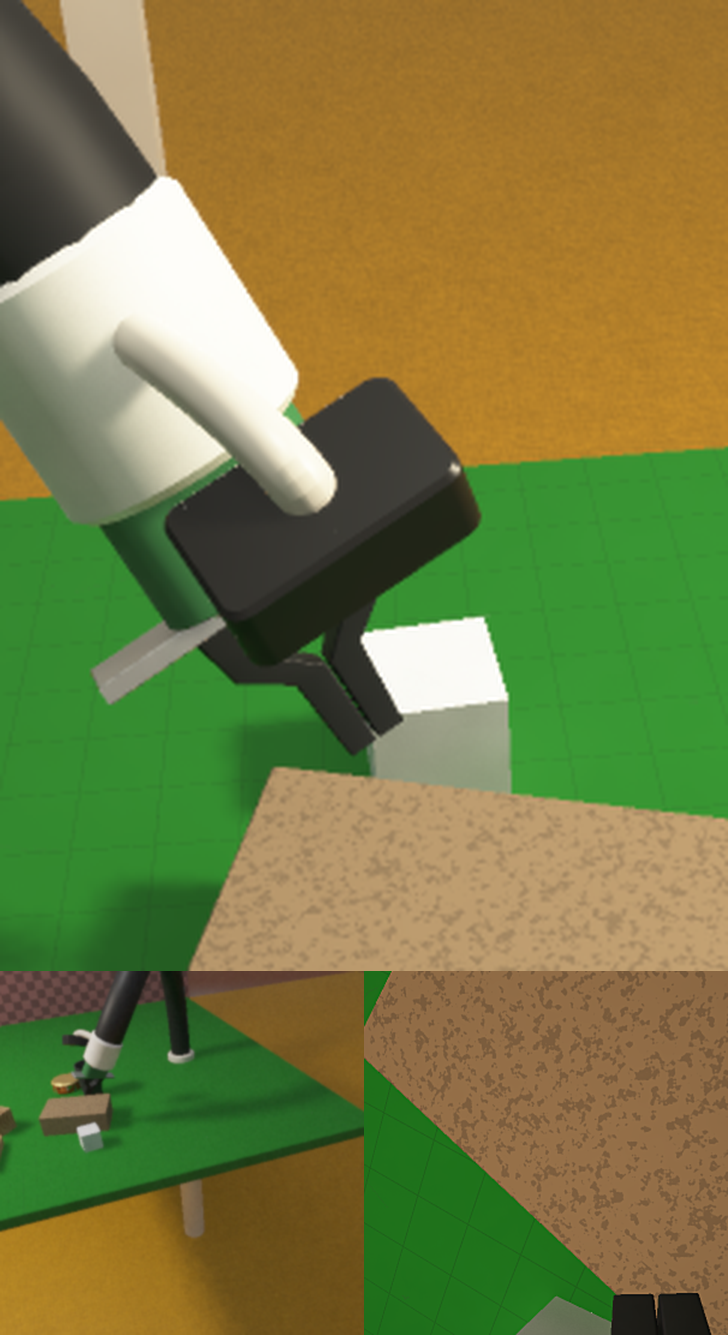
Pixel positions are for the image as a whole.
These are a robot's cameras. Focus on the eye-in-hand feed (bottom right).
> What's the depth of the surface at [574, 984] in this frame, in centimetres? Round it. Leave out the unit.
15
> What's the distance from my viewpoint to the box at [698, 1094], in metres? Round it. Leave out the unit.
0.14
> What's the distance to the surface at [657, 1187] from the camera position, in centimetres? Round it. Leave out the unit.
15
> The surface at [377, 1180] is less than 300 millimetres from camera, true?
Yep
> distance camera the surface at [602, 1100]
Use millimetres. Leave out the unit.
151
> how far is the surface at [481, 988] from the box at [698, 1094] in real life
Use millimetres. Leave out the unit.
71
